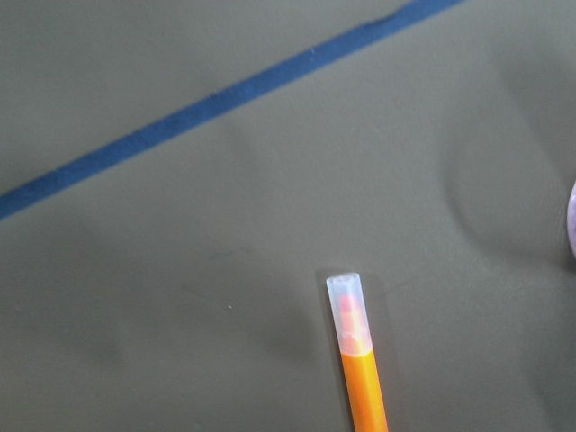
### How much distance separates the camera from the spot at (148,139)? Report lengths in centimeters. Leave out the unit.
19

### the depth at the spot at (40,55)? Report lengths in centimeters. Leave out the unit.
19

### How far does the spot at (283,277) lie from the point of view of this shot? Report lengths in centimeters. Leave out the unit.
20

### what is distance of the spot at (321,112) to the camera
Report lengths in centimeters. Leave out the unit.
19

